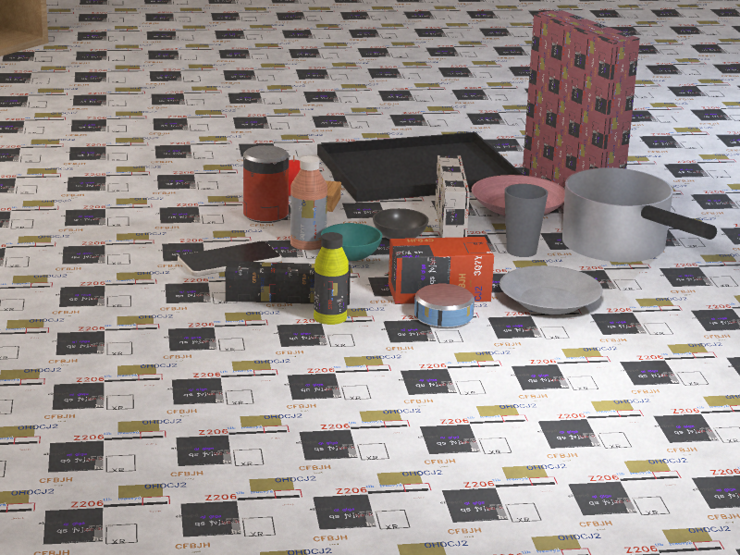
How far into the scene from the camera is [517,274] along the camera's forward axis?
95.76 inches

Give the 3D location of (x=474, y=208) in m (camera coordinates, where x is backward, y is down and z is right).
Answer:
(-2.724, -0.116, 0.176)

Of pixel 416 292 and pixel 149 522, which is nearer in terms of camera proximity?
pixel 149 522

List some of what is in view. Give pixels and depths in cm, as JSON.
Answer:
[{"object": "box", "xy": [271, 282], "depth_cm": 234.7}]

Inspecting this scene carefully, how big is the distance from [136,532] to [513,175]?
3.925ft

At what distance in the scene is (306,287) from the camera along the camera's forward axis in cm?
235.0

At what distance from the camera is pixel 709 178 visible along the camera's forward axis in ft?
9.493

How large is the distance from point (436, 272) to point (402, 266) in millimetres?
50

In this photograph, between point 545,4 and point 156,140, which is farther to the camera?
point 545,4

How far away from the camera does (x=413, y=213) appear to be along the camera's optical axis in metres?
2.624

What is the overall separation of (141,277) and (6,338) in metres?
0.267

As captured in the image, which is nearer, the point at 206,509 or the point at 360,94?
the point at 206,509

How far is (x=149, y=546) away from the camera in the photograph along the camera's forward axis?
1.780 metres

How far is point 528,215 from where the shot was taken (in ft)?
8.219

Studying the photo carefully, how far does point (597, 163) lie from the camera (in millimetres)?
2676

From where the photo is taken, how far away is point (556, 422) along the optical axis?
2.063 meters

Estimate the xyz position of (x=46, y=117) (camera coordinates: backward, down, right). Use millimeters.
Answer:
(-3080, -303, -614)

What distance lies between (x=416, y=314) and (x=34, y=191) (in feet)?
2.558
